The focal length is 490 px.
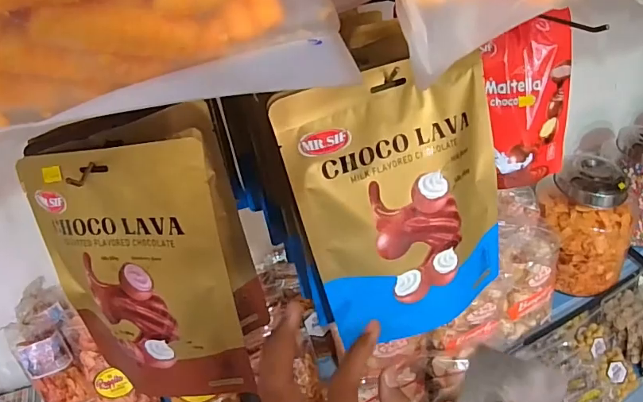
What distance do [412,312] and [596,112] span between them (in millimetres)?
1365

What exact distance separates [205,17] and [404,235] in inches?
11.17

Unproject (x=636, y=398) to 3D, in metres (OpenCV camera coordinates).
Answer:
(0.775, 0.465, 0.940)

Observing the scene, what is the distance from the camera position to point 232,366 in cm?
38.0

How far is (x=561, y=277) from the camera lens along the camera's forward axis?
107.3 centimetres

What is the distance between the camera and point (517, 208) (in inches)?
39.88

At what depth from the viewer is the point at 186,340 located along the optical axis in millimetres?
358

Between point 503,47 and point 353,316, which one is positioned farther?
point 503,47

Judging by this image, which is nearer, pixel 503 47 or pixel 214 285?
pixel 214 285

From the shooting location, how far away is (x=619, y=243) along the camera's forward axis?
3.336 ft

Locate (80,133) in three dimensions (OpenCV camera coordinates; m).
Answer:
(-0.189, -0.056, 0.351)

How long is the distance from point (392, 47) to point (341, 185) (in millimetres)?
142

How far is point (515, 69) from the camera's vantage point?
1.701ft

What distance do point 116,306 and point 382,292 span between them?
8.42 inches

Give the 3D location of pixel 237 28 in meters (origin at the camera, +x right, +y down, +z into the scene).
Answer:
(-0.023, -0.047, 0.127)

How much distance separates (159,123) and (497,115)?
0.373 metres

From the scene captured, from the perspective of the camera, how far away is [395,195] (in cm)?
36.4

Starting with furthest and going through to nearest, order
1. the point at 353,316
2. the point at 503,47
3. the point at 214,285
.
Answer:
the point at 503,47 > the point at 353,316 > the point at 214,285

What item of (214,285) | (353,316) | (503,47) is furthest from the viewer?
(503,47)

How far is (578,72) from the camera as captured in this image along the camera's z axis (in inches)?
50.94

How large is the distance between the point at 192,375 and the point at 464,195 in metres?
0.271

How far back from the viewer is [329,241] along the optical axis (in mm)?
359

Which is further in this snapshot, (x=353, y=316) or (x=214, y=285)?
(x=353, y=316)
